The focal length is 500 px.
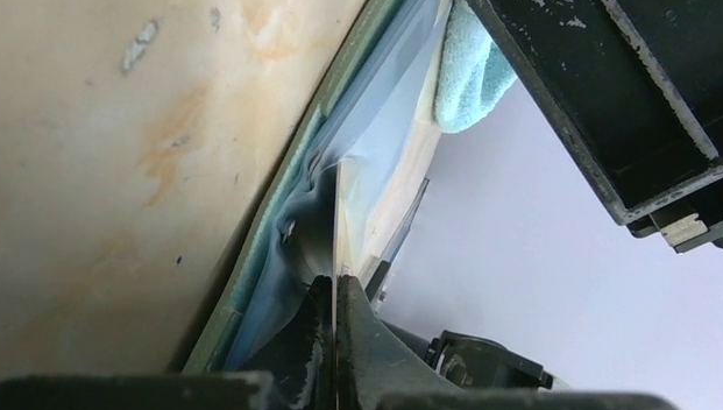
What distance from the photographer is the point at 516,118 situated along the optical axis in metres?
0.631

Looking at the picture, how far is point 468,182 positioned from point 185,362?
0.615 metres

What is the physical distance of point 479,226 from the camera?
70.0cm

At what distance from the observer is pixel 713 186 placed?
0.131m

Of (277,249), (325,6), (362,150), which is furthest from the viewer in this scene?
(362,150)

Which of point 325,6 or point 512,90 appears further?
point 512,90

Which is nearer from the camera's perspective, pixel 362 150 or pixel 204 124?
pixel 204 124

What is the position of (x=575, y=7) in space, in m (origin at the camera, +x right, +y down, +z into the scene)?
(0.049, -0.045, 0.119)

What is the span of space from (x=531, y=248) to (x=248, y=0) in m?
0.674

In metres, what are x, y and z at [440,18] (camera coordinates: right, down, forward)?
(0.034, -0.081, 0.222)

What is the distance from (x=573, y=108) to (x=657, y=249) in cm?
59.6

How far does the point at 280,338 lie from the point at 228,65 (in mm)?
54

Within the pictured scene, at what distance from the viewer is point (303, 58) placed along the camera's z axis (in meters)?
0.090

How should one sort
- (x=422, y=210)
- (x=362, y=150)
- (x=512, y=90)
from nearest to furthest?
(x=362, y=150) < (x=512, y=90) < (x=422, y=210)

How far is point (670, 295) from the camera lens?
646mm

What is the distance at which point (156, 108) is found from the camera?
0.054m

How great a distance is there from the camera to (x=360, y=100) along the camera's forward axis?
4.86 inches

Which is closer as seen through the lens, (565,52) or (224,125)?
(224,125)

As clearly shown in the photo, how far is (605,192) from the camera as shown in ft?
0.422

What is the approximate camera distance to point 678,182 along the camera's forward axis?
0.123m

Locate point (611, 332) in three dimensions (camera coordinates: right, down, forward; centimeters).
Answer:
(33.7, 17.3, 68.9)

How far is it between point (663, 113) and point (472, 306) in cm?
65.2

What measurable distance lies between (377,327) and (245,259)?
31mm
